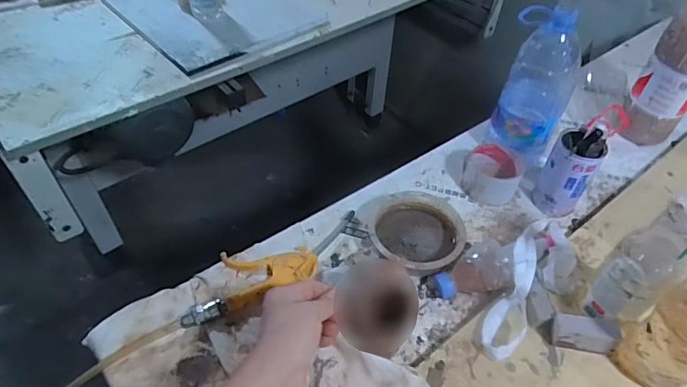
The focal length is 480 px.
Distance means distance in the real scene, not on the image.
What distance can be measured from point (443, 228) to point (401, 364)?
20.6 centimetres

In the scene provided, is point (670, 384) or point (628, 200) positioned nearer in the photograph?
point (670, 384)

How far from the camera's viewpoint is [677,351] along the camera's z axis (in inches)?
17.92

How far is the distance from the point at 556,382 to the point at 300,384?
29.6 cm

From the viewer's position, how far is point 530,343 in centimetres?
54.7

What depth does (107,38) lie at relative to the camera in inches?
36.22

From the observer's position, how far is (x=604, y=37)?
133.9 centimetres

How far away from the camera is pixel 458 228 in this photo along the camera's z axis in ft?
2.117

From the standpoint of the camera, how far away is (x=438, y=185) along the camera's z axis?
2.435 ft

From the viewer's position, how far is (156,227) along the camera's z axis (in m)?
1.685

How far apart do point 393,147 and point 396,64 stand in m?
0.362

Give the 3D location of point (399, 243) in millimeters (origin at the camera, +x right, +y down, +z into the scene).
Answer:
(76, 68, 650)

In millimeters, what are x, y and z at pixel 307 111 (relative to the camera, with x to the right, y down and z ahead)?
(-136, -309, 1794)

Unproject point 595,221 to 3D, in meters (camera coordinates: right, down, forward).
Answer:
(0.366, 0.041, 0.686)

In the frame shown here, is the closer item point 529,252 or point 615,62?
point 529,252

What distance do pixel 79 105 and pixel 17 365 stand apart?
44.56 inches

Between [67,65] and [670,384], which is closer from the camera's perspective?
[670,384]

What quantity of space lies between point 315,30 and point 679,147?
0.714m

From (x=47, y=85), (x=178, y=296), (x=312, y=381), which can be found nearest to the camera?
(x=312, y=381)

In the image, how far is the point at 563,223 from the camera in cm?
69.4

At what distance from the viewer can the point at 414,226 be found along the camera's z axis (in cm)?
66.8

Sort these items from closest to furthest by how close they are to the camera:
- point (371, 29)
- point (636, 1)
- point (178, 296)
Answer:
point (178, 296) → point (636, 1) → point (371, 29)

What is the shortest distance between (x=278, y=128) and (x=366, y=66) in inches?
15.87
